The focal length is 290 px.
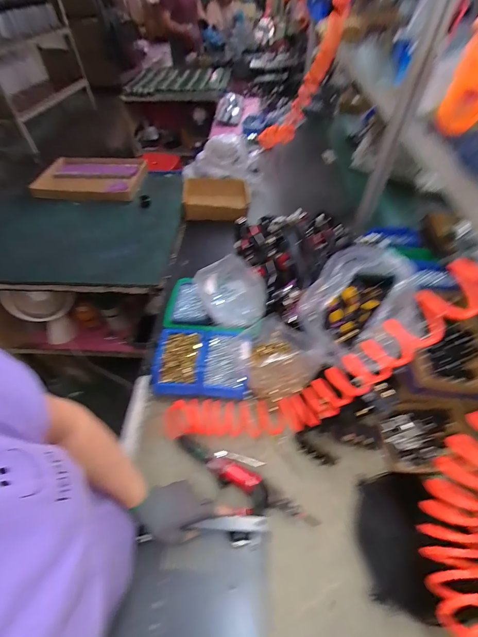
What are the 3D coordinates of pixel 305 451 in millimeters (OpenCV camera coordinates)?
(137, 277, 598)

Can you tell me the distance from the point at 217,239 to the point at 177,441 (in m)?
0.692

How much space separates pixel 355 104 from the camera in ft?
5.876

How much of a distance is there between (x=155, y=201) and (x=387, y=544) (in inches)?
56.70

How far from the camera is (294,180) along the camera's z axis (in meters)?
1.465

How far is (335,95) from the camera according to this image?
1870 millimetres

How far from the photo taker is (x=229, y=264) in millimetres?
744

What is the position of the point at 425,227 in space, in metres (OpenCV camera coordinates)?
(0.631, -0.308, 0.976)

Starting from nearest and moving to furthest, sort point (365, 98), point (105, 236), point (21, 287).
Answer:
1. point (21, 287)
2. point (105, 236)
3. point (365, 98)

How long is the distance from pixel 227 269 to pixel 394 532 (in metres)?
0.639

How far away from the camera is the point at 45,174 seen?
1383mm

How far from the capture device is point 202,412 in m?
0.627

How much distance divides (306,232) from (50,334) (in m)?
1.113

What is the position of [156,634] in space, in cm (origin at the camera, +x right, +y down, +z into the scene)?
(-12.8, 49.2, 44.8)

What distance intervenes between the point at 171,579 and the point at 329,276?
67.0 centimetres

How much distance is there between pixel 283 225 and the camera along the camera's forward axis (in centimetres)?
91.2

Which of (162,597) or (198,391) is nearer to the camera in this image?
(162,597)

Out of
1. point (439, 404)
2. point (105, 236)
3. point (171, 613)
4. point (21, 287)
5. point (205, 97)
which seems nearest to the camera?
point (171, 613)

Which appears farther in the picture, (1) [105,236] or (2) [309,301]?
(1) [105,236]

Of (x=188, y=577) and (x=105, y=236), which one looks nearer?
(x=188, y=577)

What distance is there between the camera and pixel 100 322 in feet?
3.988

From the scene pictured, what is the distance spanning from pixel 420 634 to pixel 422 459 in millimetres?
261

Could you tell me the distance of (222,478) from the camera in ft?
1.827
